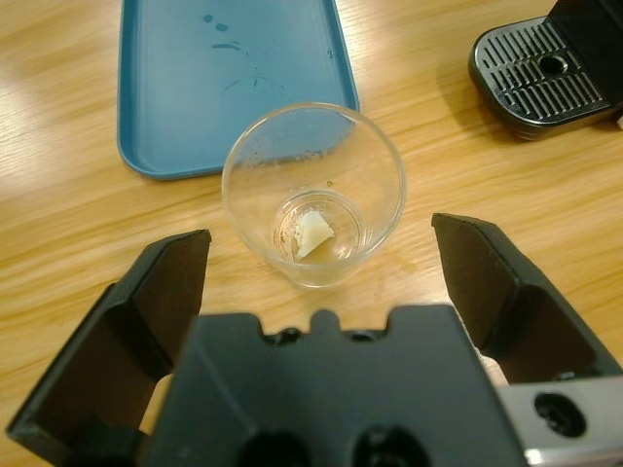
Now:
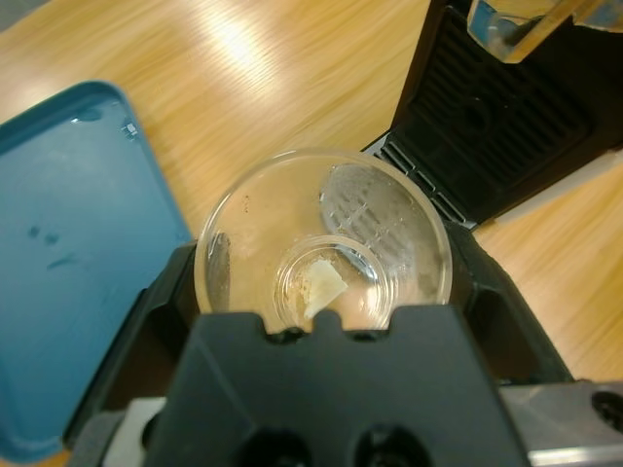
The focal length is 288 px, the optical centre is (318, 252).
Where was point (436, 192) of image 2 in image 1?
[580, 71]
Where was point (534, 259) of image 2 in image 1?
out of view
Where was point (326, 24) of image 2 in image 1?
out of view
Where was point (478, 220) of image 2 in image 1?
[612, 102]
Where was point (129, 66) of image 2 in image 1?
out of view
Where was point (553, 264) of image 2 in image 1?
out of view
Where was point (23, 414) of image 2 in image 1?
[154, 148]
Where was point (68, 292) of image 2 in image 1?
[225, 69]
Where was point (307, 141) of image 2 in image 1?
[462, 17]
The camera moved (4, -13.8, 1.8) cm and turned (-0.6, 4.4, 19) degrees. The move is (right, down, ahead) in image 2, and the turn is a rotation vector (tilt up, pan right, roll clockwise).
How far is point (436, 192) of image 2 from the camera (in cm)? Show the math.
In image 1: (580, 71)
Lens distortion: too large to triangulate
Depth ≈ 18.2 cm
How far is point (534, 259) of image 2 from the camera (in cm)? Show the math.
In image 1: out of view, so can't triangulate
Depth ≈ 19.8 cm
